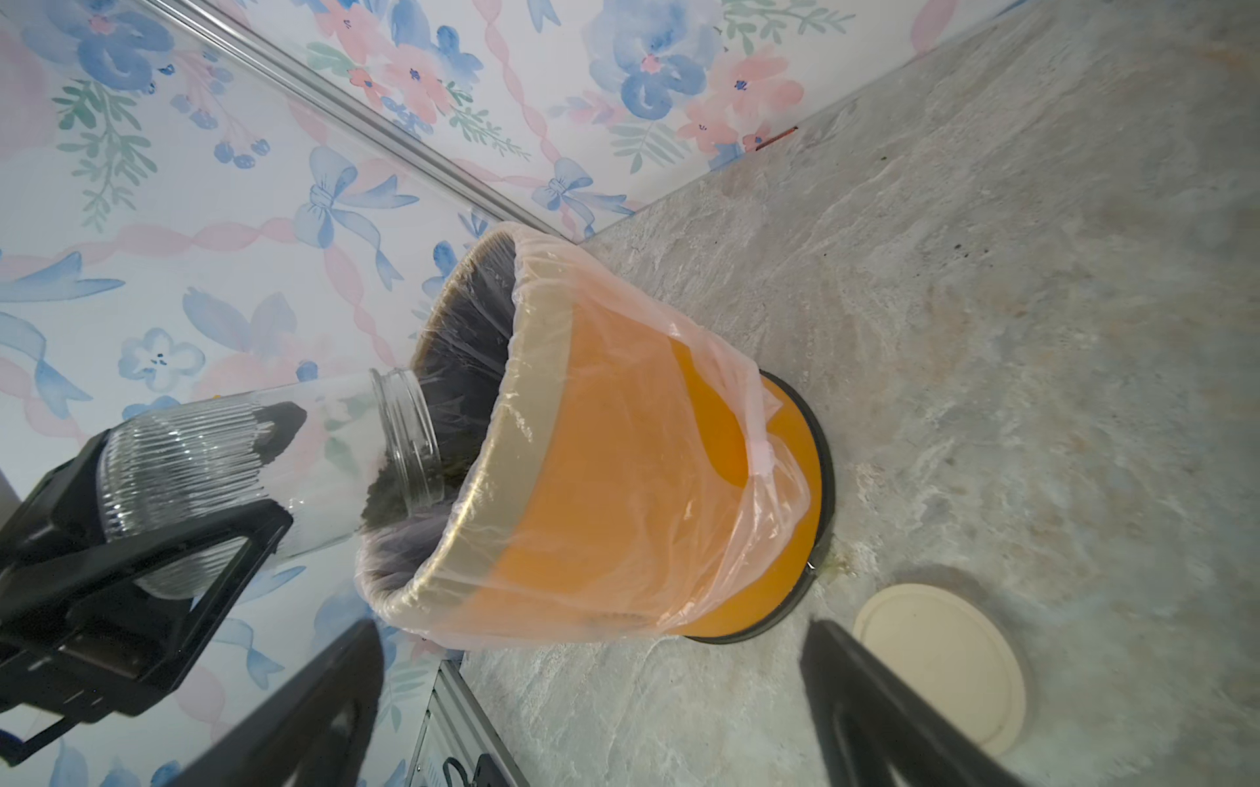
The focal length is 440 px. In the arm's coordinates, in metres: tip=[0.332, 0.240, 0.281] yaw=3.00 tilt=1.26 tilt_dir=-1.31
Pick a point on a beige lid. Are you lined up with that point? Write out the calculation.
Beige lid: pixel (929, 635)
Spot straight below the gripper: (988, 690)
Error right in the picture ≈ -0.018 m
Error up in the picture ≈ 0.026 m
Picture right, in the arm's axes = (cos(yaw), sin(yaw)) = (cos(3.00), sin(3.00)) = (-0.990, 0.141)
Picture up, in the arm's axes = (-sin(yaw), cos(yaw)) = (-0.141, -0.990)
Move = error right × picture right + error up × picture up = -0.018 × (-0.990, 0.141) + 0.026 × (-0.141, -0.990) = (0.014, -0.028) m
Target = tip + move = (0.332, 0.240) + (0.014, -0.028) = (0.346, 0.212) m
Distance to move = √(0.014² + (-0.028)²) = 0.031 m
Lined up (within 0.02 m)? 0.031 ≥ 0.02, so no
